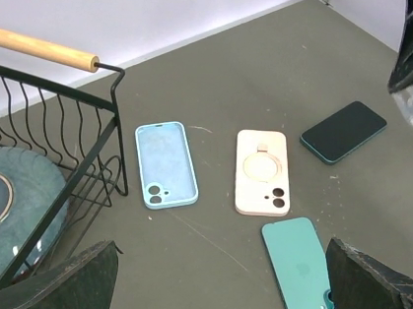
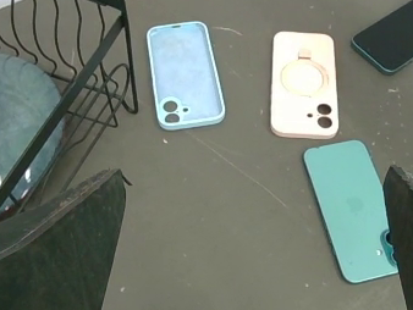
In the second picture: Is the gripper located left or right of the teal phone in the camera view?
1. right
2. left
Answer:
2.
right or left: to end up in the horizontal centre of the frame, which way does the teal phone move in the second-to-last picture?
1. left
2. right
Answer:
1.
